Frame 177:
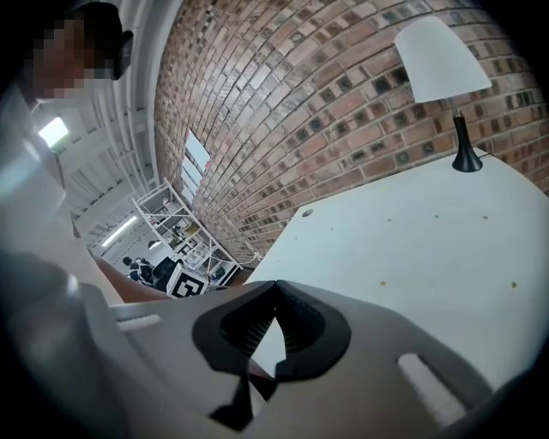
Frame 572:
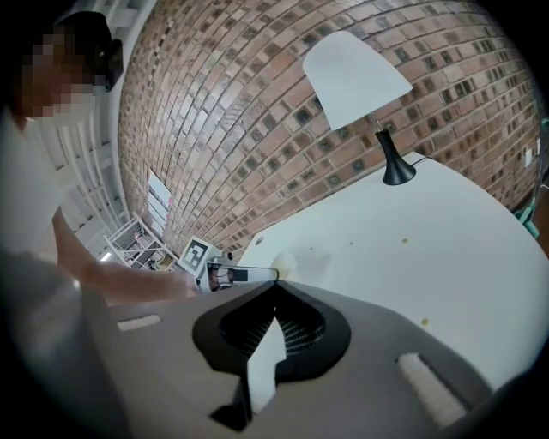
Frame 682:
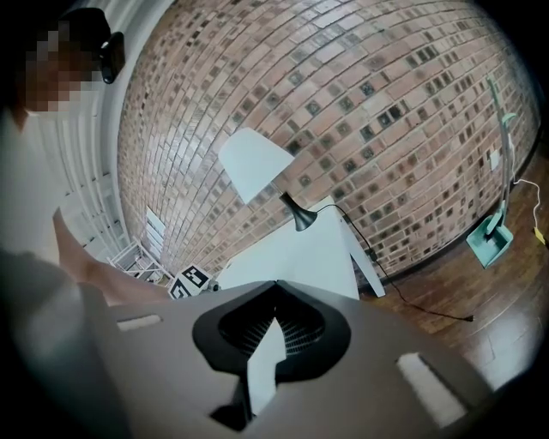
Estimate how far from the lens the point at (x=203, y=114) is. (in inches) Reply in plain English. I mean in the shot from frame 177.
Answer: The picture puts the point at (x=203, y=114) at a depth of 24.0 in.
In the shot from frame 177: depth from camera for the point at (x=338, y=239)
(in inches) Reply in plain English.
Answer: Relative to the camera, the point at (x=338, y=239) sits at a depth of 12.4 in.
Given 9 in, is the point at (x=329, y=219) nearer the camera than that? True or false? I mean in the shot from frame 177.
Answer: false
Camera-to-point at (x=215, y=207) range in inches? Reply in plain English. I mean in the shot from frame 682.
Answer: The camera's distance to the point at (x=215, y=207) comes out to 27.1 in.
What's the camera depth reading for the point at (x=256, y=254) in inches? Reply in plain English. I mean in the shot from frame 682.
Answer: The camera is separated from the point at (x=256, y=254) by 23.5 in.
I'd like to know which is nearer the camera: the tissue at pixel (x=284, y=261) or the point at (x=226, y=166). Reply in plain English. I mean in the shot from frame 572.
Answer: Between the tissue at pixel (x=284, y=261) and the point at (x=226, y=166), the one that comes first in depth is the tissue at pixel (x=284, y=261).
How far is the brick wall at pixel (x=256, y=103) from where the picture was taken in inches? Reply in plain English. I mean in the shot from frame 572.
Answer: The estimated depth of the brick wall at pixel (x=256, y=103) from the camera is 14.0 in.
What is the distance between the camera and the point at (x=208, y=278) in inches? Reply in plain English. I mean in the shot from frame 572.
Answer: The point at (x=208, y=278) is at a depth of 7.6 in.
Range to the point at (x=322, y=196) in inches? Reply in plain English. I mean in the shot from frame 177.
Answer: From where the picture was taken, the point at (x=322, y=196) is about 23.0 in away.
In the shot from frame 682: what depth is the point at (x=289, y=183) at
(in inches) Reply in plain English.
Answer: The camera depth at the point at (x=289, y=183) is 20.3 in.
